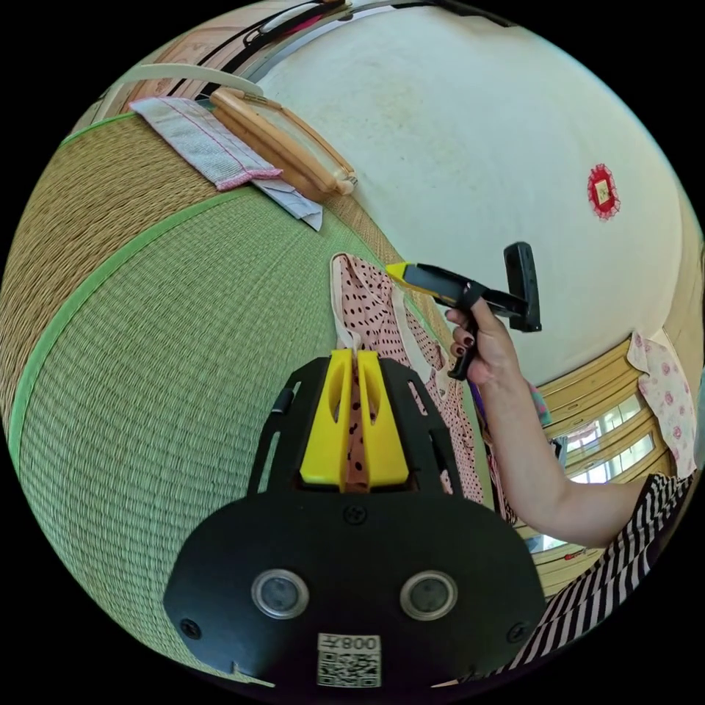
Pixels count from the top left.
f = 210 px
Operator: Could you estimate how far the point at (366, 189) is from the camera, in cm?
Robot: 71.2 cm.
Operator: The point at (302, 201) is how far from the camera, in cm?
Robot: 36.5 cm.
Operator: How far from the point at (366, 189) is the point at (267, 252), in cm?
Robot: 76.8 cm.
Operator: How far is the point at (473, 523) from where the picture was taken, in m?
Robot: 0.042 m.
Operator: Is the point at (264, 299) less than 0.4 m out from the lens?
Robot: Yes.
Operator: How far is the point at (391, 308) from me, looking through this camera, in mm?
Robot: 492 mm.
